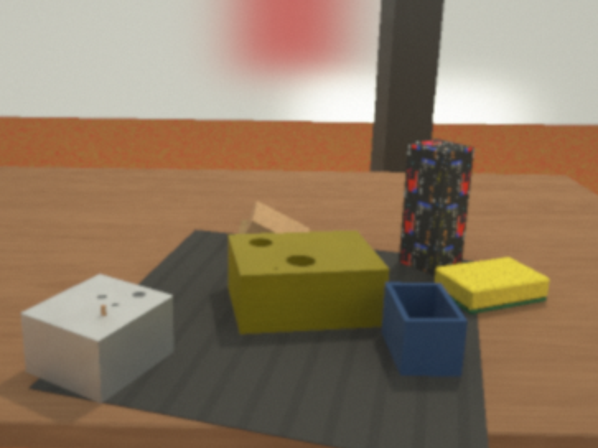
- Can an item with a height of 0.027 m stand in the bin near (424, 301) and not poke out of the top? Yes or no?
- Yes.
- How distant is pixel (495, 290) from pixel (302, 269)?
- 0.232 m.
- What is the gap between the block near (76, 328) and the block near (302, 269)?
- 0.077 m.
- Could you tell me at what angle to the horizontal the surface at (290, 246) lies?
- 0°.
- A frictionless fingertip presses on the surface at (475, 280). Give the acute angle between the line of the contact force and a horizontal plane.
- 89°.
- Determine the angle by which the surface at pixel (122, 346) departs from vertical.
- 0°.
